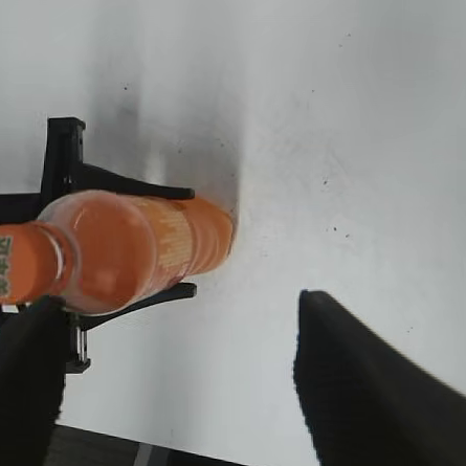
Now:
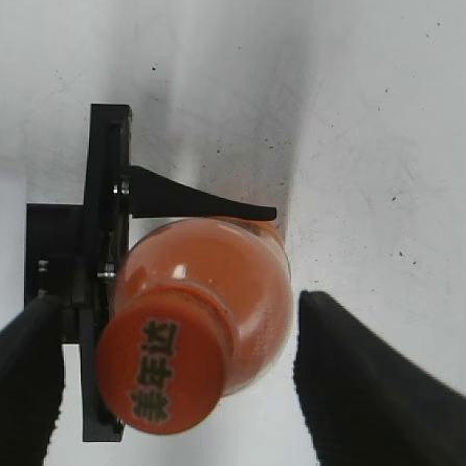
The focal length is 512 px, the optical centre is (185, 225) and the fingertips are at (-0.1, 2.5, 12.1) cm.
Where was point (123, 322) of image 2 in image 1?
out of view
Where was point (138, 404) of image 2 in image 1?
out of view
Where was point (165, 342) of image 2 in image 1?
[5, 248]
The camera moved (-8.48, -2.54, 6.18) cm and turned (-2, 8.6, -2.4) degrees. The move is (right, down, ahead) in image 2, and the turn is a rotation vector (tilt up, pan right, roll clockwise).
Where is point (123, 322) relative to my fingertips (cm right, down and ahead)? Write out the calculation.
Match in image 1: out of view, so can't triangulate
Depth ≈ 10.9 cm
Right of the camera = (x - centre x) × depth / focal length = (123 - 185) × 10.9 / 512 = -1.3 cm
Down from the camera = (y - centre y) × depth / focal length = (322 - 225) × 10.9 / 512 = 2.1 cm
From the fingertips = (right, down, depth) - fingertips = (-1.3, 2.1, 10.9) - (-0.1, 2.5, 12.1) = (-1.2, -0.4, -1.2) cm
Between the fingers? yes
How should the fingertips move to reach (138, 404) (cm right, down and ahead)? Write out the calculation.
Match in image 1: out of view, so can't triangulate
Depth ≈ 10.8 cm
Right of the camera = (x - centre x) × depth / focal length = (138 - 185) × 10.8 / 512 = -1.0 cm
Down from the camera = (y - centre y) × depth / focal length = (404 - 225) × 10.8 / 512 = 3.8 cm
From the fingertips = (right, down, depth) - fingertips = (-1.0, 3.8, 10.8) - (-0.1, 2.5, 12.1) = (-0.9, 1.3, -1.3) cm
Between the fingers? yes
